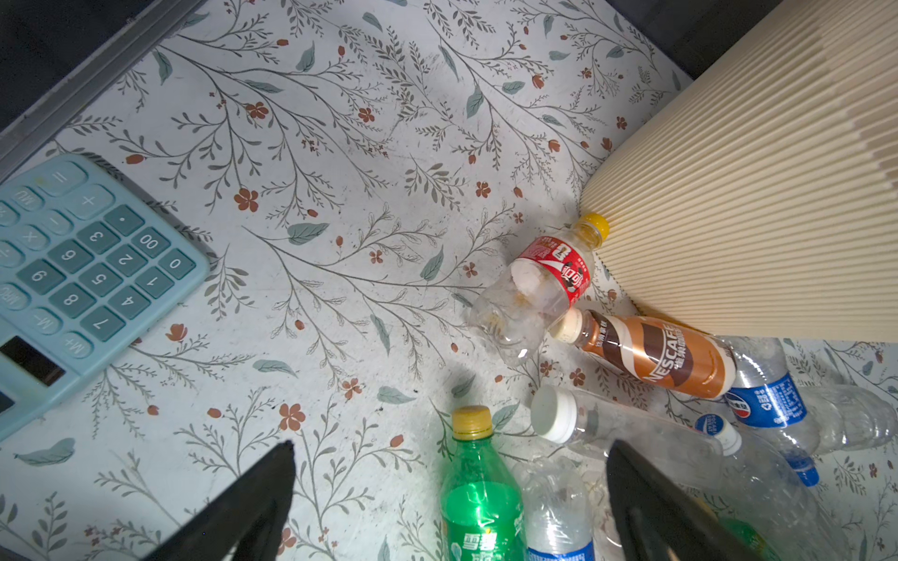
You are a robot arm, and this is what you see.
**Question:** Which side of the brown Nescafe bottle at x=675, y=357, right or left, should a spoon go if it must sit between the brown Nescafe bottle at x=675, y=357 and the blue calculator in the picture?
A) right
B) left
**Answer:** B

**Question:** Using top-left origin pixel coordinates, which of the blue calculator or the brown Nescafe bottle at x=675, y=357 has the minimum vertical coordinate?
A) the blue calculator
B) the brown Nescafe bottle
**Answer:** A

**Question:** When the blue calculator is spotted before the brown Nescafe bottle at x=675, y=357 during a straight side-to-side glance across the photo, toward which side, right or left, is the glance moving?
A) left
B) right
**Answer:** B

